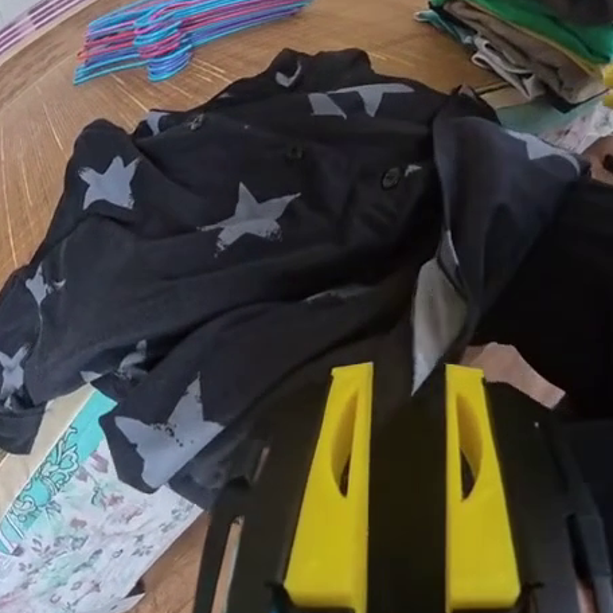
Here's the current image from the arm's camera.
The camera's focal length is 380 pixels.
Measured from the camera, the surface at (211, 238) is 382 mm away.
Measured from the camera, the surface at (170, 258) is 376 mm away.
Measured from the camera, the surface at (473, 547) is 57 mm away.
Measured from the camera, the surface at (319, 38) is 688 mm away.
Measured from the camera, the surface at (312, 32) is 712 mm away.
